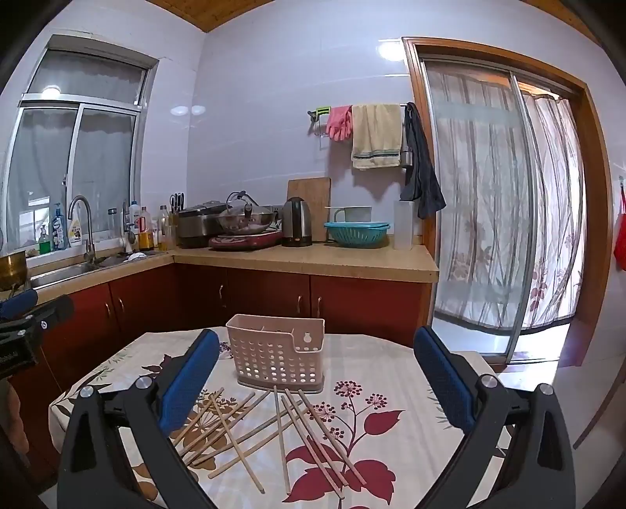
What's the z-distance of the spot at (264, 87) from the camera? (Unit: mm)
1256
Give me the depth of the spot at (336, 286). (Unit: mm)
754
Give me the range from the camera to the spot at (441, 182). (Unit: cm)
122.0
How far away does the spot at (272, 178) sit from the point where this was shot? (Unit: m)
1.366
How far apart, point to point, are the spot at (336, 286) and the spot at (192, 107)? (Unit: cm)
191.5
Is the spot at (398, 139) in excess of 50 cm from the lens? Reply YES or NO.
YES.
